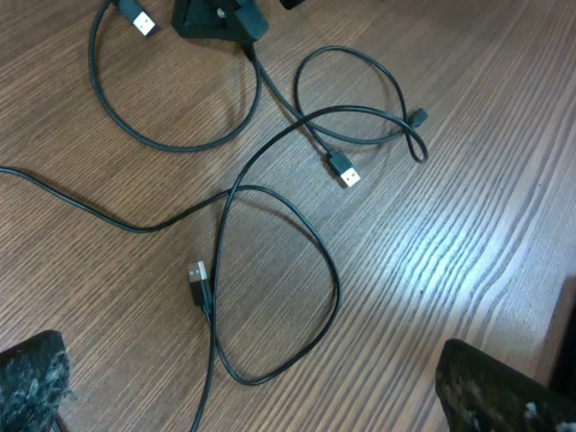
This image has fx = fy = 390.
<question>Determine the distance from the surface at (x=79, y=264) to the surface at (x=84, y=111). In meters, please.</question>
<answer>Best guess: 0.105 m.</answer>
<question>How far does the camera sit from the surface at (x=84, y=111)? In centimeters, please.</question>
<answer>It's about 25.5 cm away.</answer>
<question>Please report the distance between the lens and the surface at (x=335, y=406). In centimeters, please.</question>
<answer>I'd estimate 28.2 cm.</answer>
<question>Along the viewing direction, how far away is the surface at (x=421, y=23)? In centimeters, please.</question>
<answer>The depth is 42.6 cm.</answer>
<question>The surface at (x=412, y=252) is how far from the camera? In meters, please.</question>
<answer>The camera is 0.344 m from the surface at (x=412, y=252).</answer>
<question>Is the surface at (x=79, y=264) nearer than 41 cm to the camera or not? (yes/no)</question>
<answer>yes</answer>
